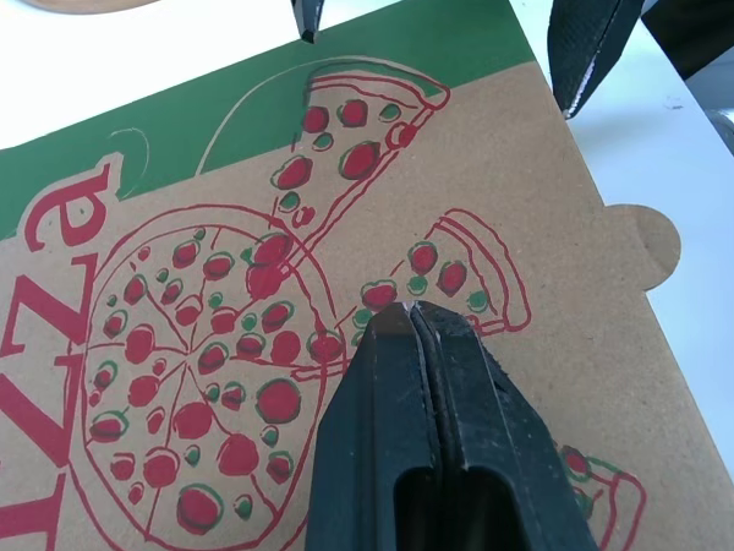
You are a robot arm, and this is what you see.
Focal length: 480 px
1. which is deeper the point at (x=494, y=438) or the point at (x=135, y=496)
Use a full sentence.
Of the point at (x=494, y=438) and the point at (x=135, y=496), the more distant from the viewpoint is the point at (x=135, y=496).
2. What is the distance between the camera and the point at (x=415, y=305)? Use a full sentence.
In camera coordinates, the point at (x=415, y=305) has a depth of 0.098 meters.
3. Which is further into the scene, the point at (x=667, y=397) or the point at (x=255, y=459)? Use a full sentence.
Between the point at (x=667, y=397) and the point at (x=255, y=459), the object deeper in the scene is the point at (x=255, y=459).
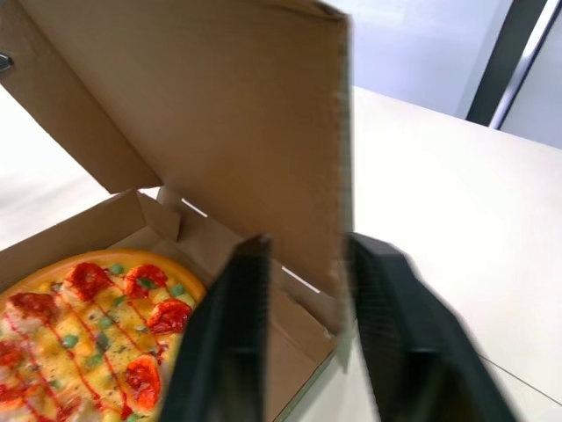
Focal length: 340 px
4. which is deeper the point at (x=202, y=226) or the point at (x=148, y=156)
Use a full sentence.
Of the point at (x=202, y=226) and the point at (x=148, y=156), the more distant from the viewpoint is the point at (x=202, y=226).
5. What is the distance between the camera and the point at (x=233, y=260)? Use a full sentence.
In camera coordinates, the point at (x=233, y=260) has a depth of 0.084 meters.
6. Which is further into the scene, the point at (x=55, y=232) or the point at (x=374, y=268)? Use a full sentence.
Between the point at (x=55, y=232) and the point at (x=374, y=268), the object deeper in the scene is the point at (x=55, y=232).
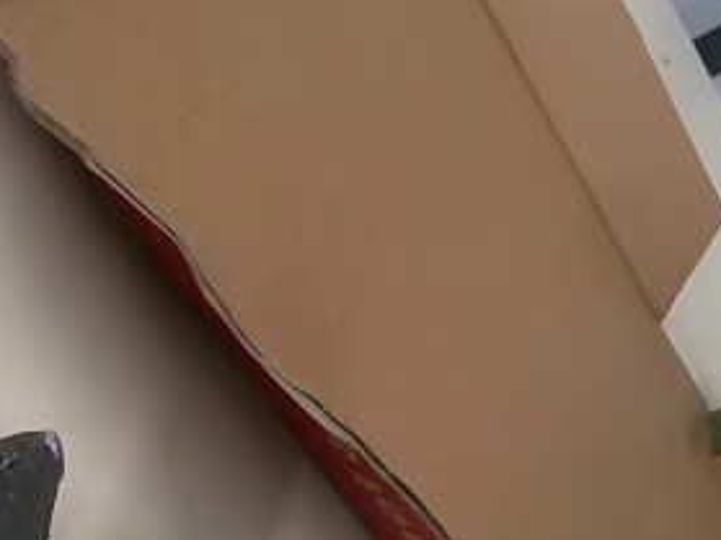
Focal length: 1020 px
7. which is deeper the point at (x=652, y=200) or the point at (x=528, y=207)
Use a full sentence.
Of the point at (x=652, y=200) and the point at (x=528, y=207), the more distant from the viewpoint is the point at (x=652, y=200).
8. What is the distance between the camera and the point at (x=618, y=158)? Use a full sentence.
In camera coordinates, the point at (x=618, y=158) has a depth of 0.357 meters.
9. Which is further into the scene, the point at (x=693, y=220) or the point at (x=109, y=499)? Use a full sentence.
Between the point at (x=693, y=220) and the point at (x=109, y=499), the object deeper in the scene is the point at (x=693, y=220).
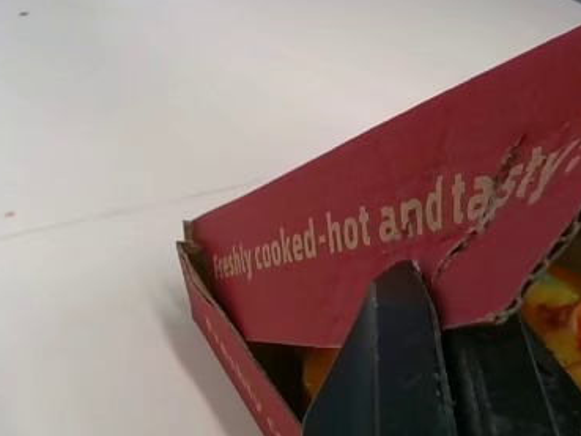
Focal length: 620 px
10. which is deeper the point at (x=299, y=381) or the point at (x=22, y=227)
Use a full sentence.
Of the point at (x=299, y=381) and the point at (x=22, y=227), the more distant from the viewpoint is the point at (x=22, y=227).
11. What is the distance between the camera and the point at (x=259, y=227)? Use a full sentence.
In camera coordinates, the point at (x=259, y=227) has a depth of 0.164 meters.
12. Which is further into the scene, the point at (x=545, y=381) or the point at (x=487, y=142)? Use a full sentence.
Between the point at (x=545, y=381) and the point at (x=487, y=142), the object deeper in the scene is the point at (x=487, y=142).
